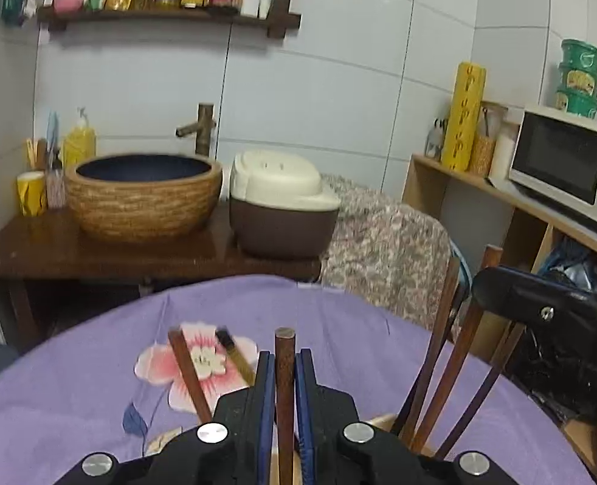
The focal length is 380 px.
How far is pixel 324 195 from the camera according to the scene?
30.17 inches

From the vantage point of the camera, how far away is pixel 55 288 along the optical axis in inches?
32.03

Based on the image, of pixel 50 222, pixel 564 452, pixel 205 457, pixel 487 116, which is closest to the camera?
pixel 205 457

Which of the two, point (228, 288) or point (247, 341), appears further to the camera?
point (228, 288)

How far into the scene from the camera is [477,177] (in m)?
1.039

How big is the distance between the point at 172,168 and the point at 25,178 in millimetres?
427

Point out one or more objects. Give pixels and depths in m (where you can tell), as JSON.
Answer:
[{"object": "brown chopstick", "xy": [285, 442]}, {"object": "rice cooker", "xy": [282, 211], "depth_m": 0.712}, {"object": "purple flowered cloth", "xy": [72, 406], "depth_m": 0.336}, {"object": "woven basin", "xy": [143, 199], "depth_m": 0.683}]

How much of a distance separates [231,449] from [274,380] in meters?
0.033

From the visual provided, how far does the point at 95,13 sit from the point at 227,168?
636 mm

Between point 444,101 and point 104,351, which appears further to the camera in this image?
point 444,101

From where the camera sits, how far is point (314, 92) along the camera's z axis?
3.701 feet

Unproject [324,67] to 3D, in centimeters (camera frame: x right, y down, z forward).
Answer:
(8.6, -56.3, 110.3)

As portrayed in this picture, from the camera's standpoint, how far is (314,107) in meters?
1.149

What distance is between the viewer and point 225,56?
3.302 feet

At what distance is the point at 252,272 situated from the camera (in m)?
0.760

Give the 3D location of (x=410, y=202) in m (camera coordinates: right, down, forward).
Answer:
(0.427, -0.157, 1.374)

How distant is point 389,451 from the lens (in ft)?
0.230

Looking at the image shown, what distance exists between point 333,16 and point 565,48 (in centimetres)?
73.5
